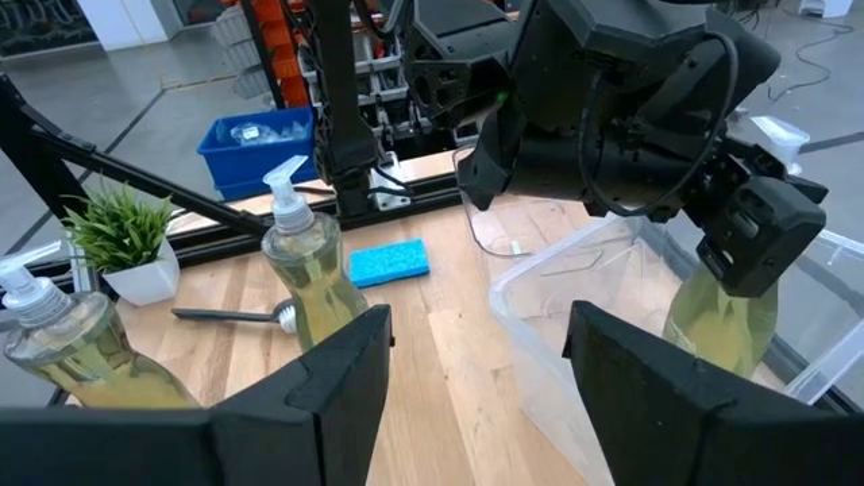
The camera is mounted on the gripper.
> From the gripper, is the white pump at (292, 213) toward the left or right edge of the image?
left
> How do I get the white pump at (292, 213) to the location of the bottle at (68, 344)? Answer in camera directions: left/right, up/down, forward/back. Give it in centimeters.
13.8 cm left, 8.9 cm down, 3.7 cm back
